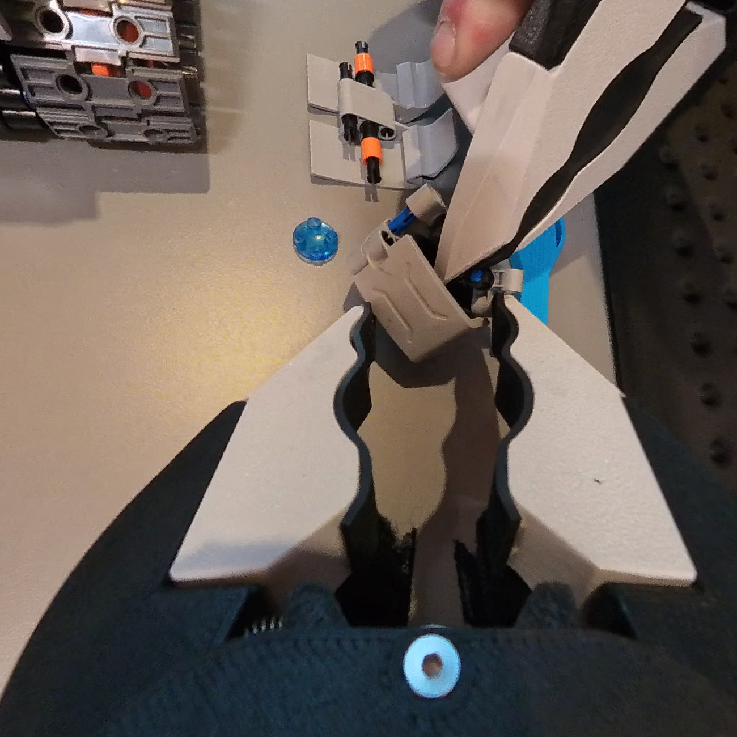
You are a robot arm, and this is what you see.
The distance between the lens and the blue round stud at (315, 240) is 17 cm.
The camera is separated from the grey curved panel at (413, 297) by 13 cm.
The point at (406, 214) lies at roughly 14 cm from the camera.
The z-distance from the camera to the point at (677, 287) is 17 cm.
